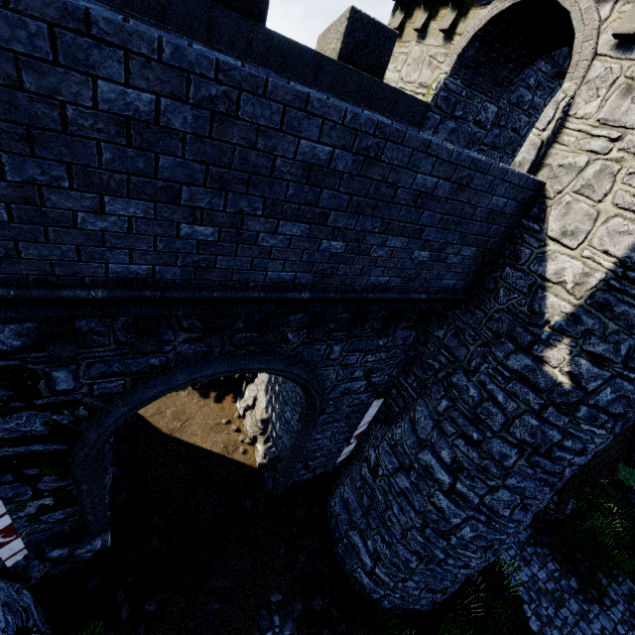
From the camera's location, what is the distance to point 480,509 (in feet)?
22.7

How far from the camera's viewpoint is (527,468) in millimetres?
6309

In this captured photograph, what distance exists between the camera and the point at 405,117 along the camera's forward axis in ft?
25.5

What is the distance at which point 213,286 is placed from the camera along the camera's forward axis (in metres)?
4.26

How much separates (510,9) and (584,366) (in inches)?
280

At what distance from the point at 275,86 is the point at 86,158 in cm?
189

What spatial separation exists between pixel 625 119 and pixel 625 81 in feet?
1.90

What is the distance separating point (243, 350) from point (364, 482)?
6.21 meters

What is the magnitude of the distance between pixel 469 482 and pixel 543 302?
13.5 ft

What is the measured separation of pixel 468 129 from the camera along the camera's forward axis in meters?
8.72

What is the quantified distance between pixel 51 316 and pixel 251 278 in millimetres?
2343

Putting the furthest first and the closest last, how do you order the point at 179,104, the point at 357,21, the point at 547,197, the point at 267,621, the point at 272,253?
the point at 267,621, the point at 357,21, the point at 547,197, the point at 272,253, the point at 179,104

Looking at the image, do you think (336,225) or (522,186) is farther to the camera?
(522,186)

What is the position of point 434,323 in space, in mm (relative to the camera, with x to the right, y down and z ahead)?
(2986, 165, 8133)

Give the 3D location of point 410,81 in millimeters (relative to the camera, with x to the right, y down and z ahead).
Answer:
(2506, -6367, 8578)

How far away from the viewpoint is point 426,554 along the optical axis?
25.7 feet

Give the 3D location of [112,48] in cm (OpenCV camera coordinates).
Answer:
(-162, -214, 252)

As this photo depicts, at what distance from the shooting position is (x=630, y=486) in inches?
650

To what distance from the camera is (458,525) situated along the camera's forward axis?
7.16m

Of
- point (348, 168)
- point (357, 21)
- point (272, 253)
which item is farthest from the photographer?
point (357, 21)

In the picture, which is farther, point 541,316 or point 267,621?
point 267,621

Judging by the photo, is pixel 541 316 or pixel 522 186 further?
pixel 541 316

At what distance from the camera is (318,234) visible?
4.45m
